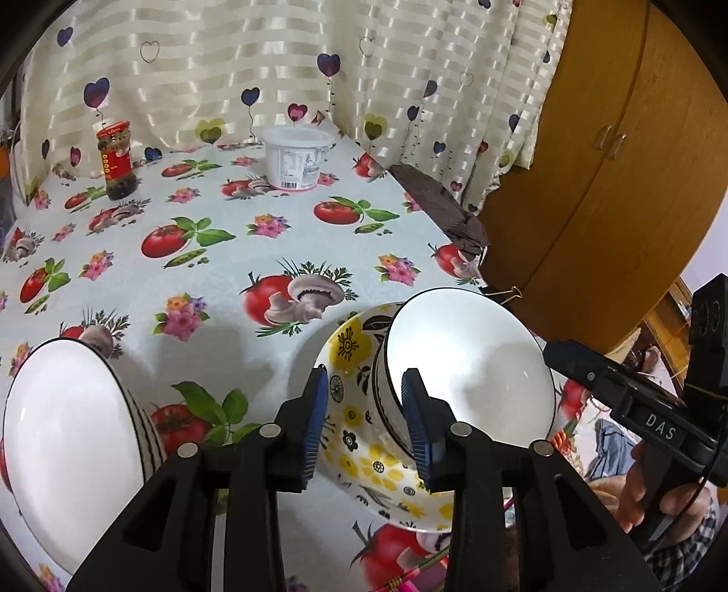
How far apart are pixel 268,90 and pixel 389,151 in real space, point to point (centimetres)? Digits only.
37.6
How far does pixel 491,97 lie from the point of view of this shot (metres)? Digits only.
0.606
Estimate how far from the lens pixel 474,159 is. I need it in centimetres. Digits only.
79.7
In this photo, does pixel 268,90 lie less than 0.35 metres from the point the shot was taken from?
No
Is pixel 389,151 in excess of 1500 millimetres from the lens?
No
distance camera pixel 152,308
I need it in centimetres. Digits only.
22.3
